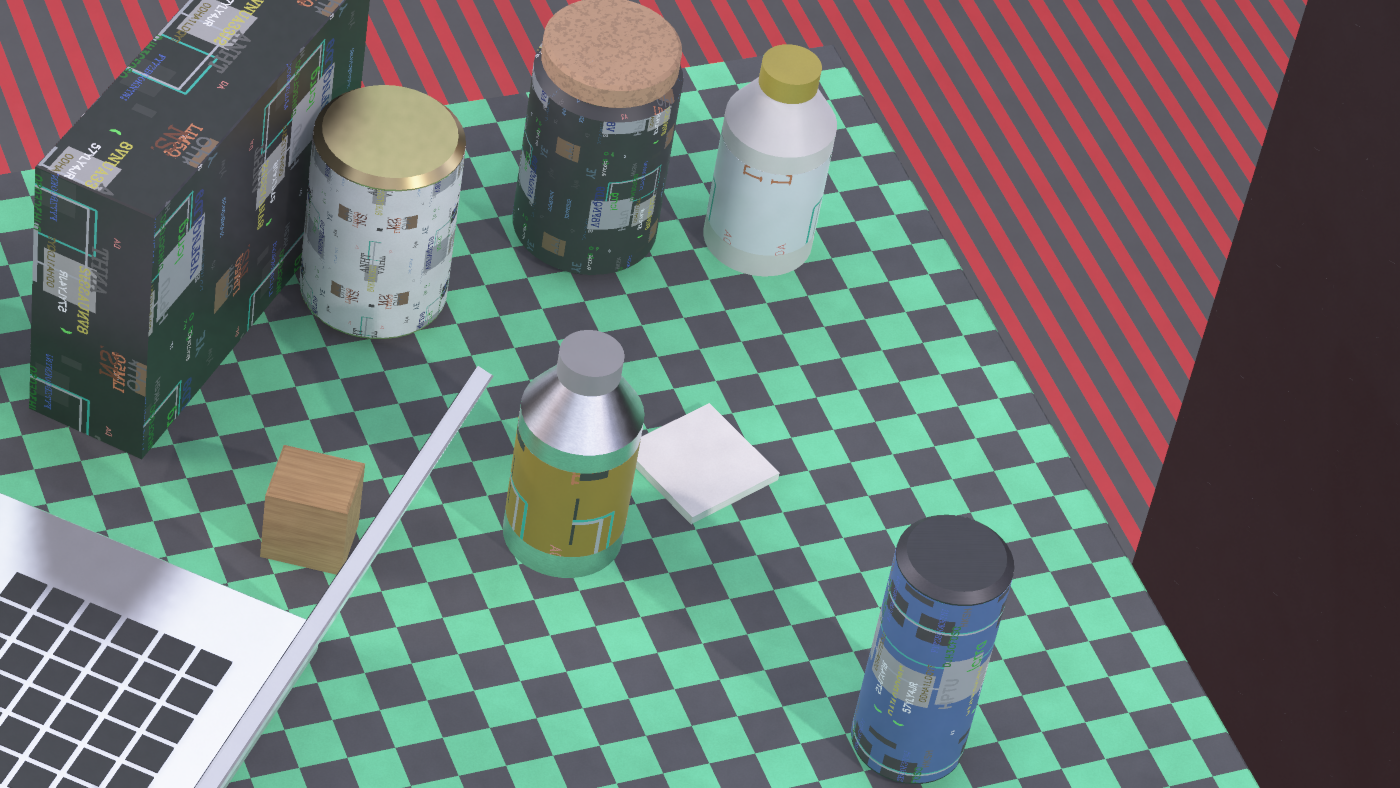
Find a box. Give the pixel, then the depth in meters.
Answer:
(179, 209), 1.903 meters

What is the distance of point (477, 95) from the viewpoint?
3.611 meters

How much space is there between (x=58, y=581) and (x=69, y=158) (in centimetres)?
19.5

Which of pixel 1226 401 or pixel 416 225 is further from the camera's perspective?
pixel 1226 401

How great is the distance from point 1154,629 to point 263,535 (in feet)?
1.407

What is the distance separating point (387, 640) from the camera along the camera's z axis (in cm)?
193.5

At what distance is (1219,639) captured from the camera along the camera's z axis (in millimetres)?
2657

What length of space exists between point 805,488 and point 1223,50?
6.020 ft

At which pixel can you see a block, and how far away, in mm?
[312,509], 1929 mm

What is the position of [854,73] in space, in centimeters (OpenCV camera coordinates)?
(13.7, -28.4, 369.7)

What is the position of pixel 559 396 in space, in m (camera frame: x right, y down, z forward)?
(-0.064, 0.001, 1.913)

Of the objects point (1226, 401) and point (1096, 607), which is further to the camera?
point (1226, 401)

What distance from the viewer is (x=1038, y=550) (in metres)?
2.030

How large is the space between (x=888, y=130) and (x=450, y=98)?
0.384m

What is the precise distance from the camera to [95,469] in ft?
6.512

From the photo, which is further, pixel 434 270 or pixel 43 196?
pixel 434 270

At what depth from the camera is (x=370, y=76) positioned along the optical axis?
3.610 m

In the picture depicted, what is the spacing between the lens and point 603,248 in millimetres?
2101

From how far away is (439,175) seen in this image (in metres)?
2.001
